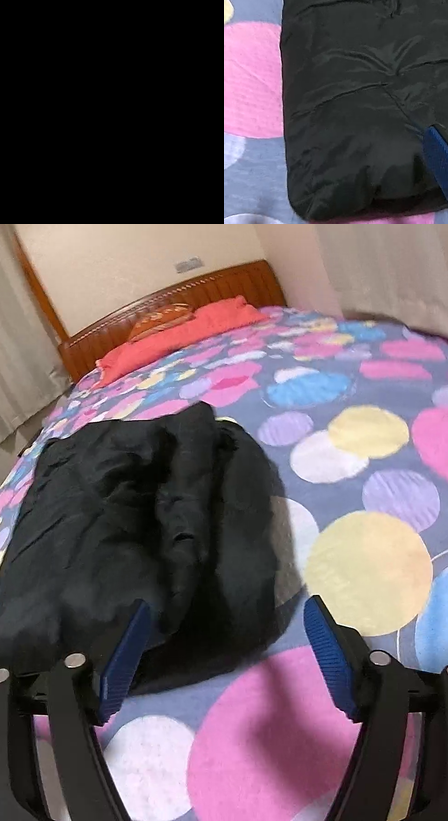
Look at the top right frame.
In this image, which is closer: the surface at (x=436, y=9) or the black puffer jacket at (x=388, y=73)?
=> the black puffer jacket at (x=388, y=73)
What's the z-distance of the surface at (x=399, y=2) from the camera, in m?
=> 0.225 m
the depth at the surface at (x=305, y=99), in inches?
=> 7.6 in
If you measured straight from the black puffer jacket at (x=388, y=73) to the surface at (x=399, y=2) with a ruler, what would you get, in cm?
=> 9.3 cm
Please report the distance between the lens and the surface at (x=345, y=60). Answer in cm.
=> 19.0 cm
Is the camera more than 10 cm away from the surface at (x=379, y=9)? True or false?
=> true
